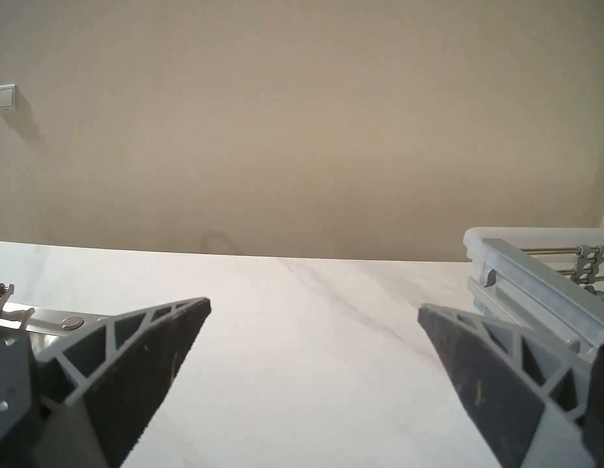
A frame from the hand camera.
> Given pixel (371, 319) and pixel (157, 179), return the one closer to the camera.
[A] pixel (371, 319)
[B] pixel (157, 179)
[A] pixel (371, 319)
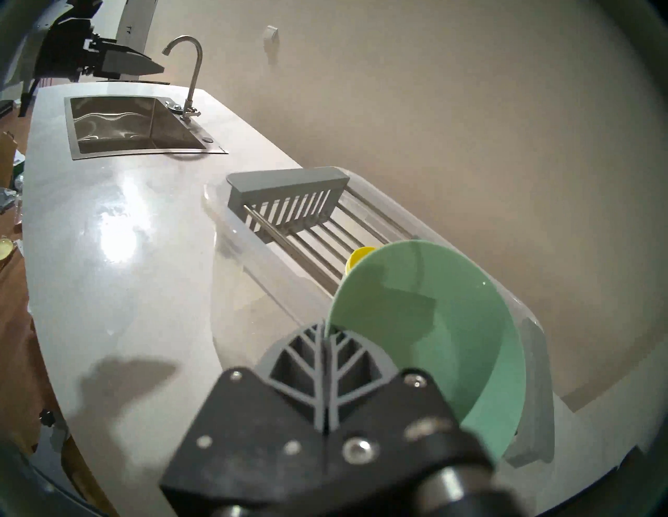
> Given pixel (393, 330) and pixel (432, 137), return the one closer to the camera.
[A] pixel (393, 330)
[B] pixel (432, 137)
[A] pixel (393, 330)
